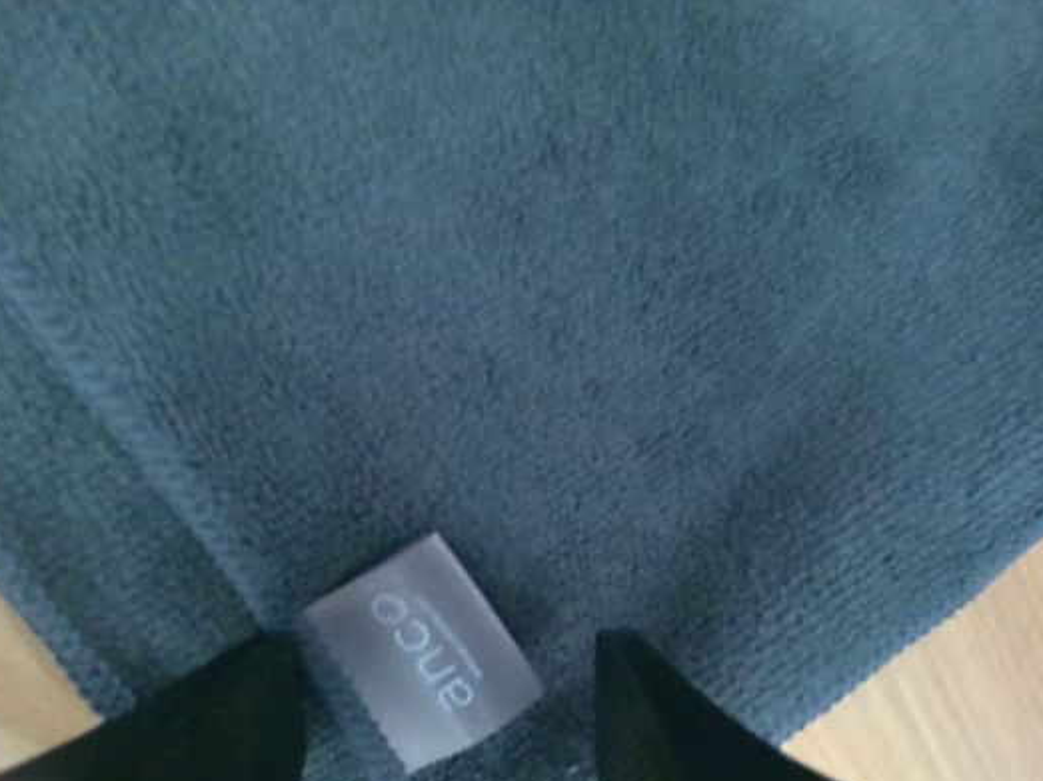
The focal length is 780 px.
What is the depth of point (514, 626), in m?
0.108
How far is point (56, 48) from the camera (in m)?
0.083
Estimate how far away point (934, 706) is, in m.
0.178
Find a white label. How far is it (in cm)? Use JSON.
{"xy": [424, 650], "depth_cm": 10.1}
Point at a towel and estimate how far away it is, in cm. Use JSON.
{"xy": [676, 296], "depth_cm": 11.5}
